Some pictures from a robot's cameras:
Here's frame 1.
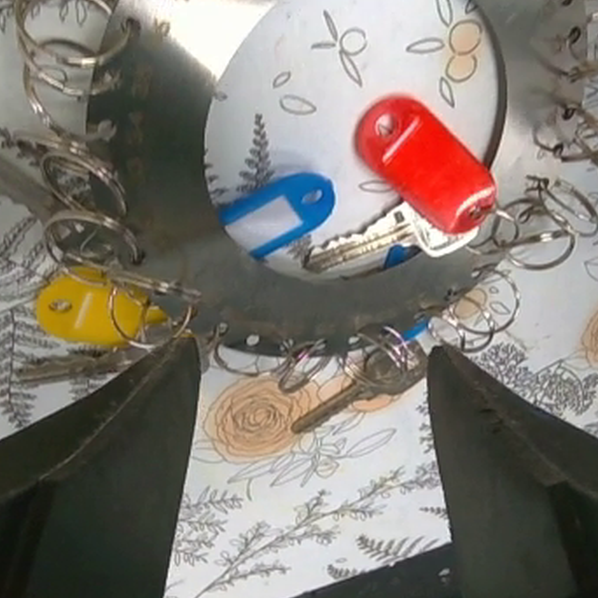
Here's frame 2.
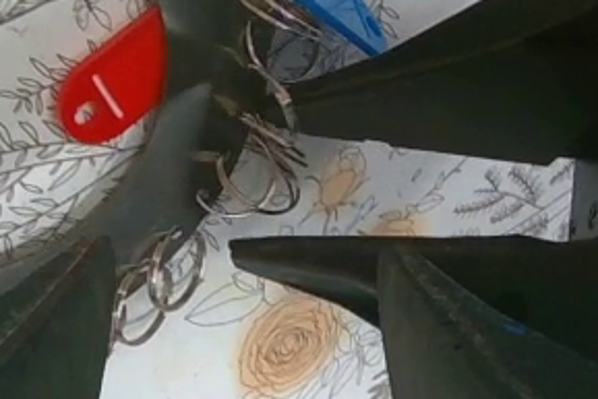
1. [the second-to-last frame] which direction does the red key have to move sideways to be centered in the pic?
left
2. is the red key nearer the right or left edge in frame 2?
left
